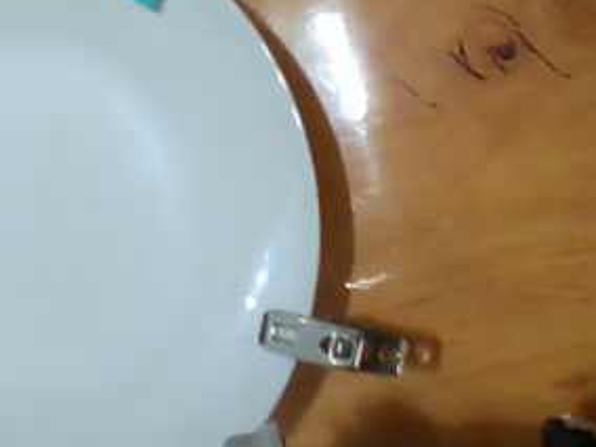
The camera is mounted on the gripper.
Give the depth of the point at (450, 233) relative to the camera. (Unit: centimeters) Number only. 30.2
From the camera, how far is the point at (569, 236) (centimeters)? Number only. 29.6
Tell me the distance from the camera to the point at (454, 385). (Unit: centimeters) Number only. 30.3
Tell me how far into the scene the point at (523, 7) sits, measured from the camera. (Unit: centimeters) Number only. 29.6
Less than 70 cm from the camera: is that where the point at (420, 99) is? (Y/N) Y.
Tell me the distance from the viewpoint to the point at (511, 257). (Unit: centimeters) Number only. 29.9
